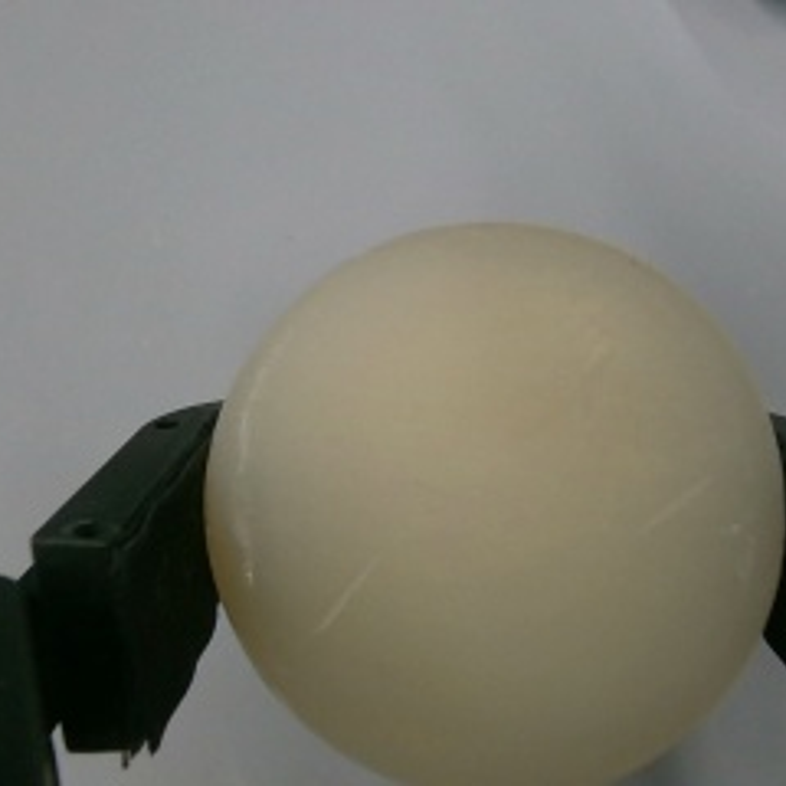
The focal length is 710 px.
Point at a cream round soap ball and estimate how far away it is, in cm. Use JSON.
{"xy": [496, 502], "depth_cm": 6.3}
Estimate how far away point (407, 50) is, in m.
0.166
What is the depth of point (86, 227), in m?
0.163
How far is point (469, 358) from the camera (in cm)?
6.7
